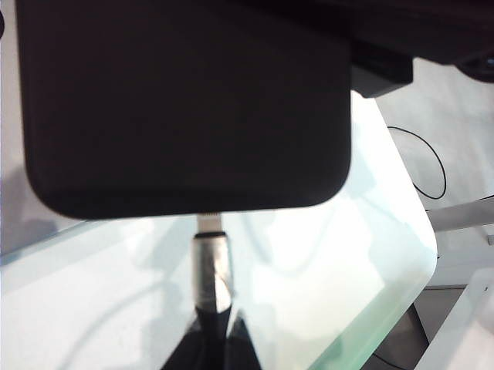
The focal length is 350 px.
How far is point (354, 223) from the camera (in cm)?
33.4
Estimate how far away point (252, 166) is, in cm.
8.1
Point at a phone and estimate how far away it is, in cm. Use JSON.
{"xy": [186, 108], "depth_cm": 7.5}
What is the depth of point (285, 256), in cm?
27.3
